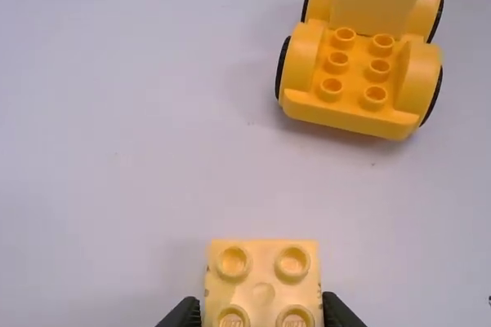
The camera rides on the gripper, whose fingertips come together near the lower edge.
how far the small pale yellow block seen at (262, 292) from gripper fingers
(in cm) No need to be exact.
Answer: It's 1cm.
